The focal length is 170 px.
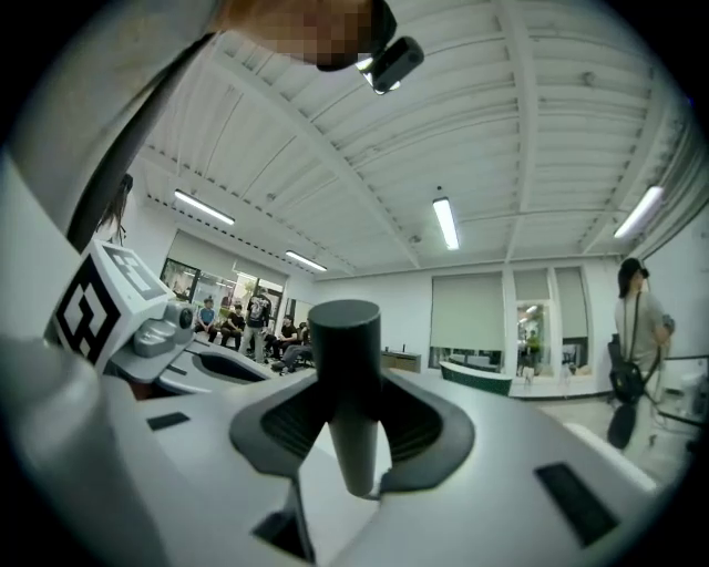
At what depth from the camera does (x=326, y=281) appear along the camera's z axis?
5565mm

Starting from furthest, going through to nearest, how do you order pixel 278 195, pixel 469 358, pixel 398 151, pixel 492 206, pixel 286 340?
pixel 286 340 → pixel 469 358 → pixel 278 195 → pixel 492 206 → pixel 398 151

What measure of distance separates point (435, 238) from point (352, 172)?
1.940 metres

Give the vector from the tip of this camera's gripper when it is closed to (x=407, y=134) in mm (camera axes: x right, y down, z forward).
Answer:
(490, -1530, 1143)

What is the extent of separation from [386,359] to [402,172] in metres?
3.110

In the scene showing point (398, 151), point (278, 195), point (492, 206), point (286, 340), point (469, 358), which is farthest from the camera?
point (286, 340)

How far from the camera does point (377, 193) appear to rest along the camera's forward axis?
2.085 metres

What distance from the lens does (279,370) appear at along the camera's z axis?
2.880 m

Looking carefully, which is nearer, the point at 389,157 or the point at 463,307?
the point at 389,157

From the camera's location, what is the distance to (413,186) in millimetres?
1867

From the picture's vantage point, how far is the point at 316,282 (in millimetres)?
5765

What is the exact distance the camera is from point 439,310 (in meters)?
3.452

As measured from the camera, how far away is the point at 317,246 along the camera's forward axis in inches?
145.60

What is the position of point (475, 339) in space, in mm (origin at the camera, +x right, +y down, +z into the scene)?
(2398, 1053, 2895)

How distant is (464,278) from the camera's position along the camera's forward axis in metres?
3.331

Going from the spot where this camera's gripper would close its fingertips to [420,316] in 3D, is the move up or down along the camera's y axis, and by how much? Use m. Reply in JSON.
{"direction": "down", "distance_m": 0.596}

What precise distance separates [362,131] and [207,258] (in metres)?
4.569

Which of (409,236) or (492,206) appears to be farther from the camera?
(409,236)

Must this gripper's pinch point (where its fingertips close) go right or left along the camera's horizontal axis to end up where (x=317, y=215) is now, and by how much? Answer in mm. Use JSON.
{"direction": "left", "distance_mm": 669}

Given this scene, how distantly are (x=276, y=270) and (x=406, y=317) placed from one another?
13.029 feet

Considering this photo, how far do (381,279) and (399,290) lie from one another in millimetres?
607

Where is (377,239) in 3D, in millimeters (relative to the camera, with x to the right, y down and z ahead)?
(396, -935, 3200)

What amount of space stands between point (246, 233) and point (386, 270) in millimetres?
3570

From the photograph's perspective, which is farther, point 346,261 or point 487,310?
point 346,261

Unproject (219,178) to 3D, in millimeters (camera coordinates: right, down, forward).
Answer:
(-2090, -1657, 1861)

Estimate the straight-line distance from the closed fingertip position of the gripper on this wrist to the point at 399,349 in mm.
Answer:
3901

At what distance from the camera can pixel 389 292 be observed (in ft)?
13.767
